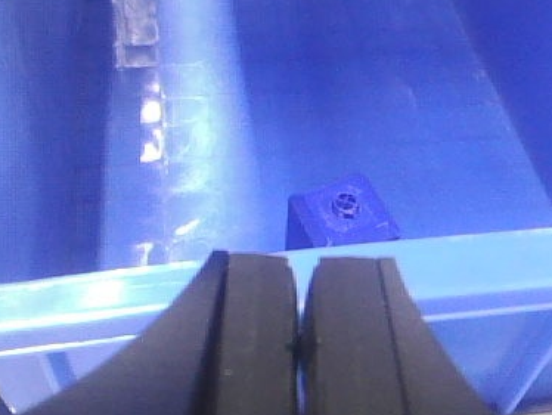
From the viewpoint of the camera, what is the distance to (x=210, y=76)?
21.32 inches

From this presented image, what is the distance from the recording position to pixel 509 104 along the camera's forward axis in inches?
20.50

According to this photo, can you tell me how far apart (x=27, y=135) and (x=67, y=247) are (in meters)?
0.088

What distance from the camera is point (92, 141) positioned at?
19.44 inches

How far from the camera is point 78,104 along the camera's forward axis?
1.638 feet

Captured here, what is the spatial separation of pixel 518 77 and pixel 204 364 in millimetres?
469

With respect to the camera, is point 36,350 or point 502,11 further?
point 502,11

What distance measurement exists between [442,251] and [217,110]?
0.297 meters

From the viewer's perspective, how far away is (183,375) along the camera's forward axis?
3.25 inches

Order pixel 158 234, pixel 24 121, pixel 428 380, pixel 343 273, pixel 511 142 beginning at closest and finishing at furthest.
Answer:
pixel 428 380
pixel 343 273
pixel 24 121
pixel 158 234
pixel 511 142

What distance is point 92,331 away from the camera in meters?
0.237

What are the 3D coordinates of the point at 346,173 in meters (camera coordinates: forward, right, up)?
(0.487, 0.047, 0.023)

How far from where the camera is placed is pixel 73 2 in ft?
1.659

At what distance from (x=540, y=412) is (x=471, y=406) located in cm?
34.1

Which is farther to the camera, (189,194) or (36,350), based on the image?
(189,194)

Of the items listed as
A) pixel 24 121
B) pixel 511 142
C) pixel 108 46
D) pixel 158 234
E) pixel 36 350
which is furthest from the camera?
pixel 108 46

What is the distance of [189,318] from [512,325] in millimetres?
228

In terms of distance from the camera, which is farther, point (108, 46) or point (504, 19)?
point (108, 46)

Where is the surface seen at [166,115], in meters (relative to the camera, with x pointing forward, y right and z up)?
(0.514, -0.078, 0.065)

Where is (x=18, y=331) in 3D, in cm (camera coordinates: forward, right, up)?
(23.2, -7.9, -3.8)

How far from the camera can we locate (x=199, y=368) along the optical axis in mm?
85

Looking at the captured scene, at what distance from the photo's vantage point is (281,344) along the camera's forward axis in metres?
0.096
